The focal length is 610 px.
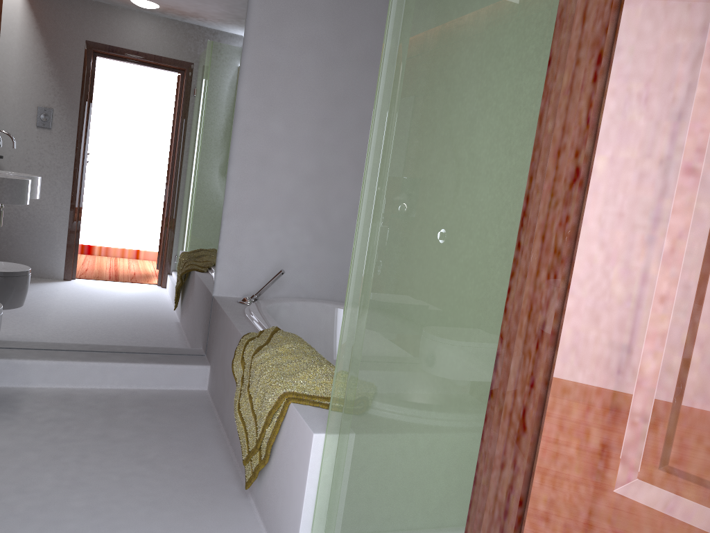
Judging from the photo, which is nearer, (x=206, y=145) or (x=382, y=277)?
(x=382, y=277)

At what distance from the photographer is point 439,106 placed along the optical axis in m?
1.27

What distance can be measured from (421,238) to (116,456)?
1621 millimetres

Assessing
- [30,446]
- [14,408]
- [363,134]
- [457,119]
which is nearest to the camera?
[457,119]

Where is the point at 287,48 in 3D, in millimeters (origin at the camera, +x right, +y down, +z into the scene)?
(-349, -1122, 3173)

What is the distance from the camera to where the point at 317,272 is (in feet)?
11.3

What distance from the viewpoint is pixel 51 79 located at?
9.16 ft

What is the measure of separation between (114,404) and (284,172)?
4.65 feet

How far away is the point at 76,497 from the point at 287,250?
5.53ft

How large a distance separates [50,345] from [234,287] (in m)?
0.92

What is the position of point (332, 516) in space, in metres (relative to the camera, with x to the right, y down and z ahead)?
(-0.06, 0.65, 1.60)

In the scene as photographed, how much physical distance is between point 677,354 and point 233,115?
2.81 meters

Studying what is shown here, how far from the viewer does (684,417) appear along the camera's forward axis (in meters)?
0.58

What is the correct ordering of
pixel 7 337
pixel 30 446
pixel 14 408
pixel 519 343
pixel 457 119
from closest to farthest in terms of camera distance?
pixel 519 343, pixel 457 119, pixel 30 446, pixel 14 408, pixel 7 337

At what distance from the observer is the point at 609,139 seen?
0.63 metres

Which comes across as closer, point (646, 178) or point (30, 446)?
point (646, 178)

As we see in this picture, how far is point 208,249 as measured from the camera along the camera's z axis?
10.4 feet

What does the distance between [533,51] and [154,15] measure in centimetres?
242

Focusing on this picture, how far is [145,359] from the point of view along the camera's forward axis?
3053 mm

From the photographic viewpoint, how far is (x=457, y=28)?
4.05ft

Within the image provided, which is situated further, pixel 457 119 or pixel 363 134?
pixel 363 134

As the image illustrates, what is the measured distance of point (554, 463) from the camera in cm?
67

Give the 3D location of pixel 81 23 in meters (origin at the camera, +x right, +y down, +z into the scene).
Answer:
(-1.24, -1.11, 2.80)
